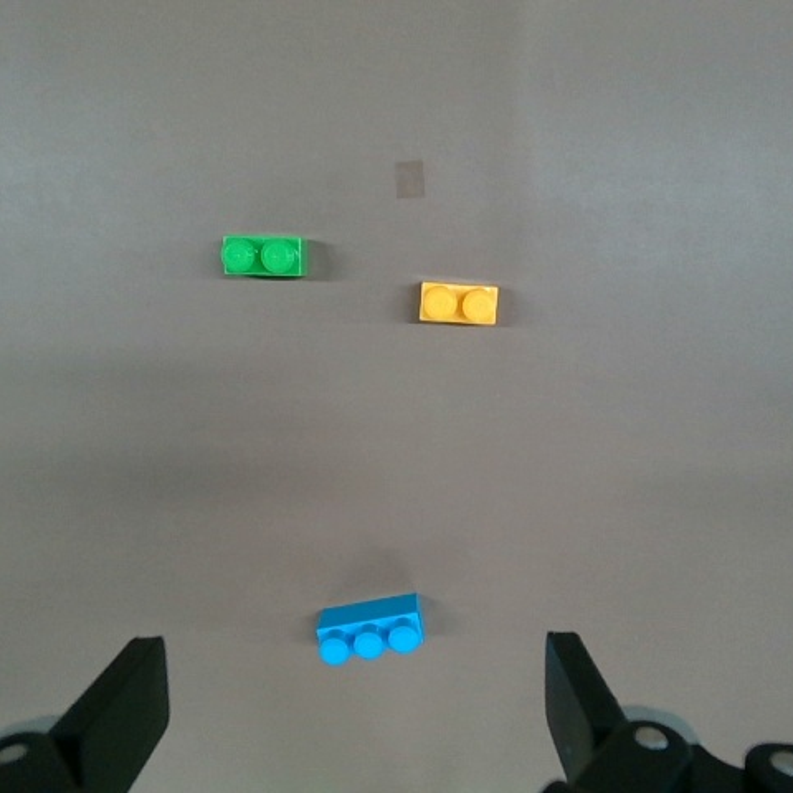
Question: If rows were numbered upward starting from the bottom edge, which of the green brick seen at (271, 256) or the block seen at (367, 628) would be in a lower-numbered row?
Answer: the block

Question: If a printer prints this photo starting from its top edge, which of the green brick seen at (271, 256) or the block seen at (367, 628) gets printed first?
Answer: the green brick

Question: If a tag for the gripper must sit beside it facing the green brick seen at (271, 256), should it go on the gripper's left or right side?
Answer: left

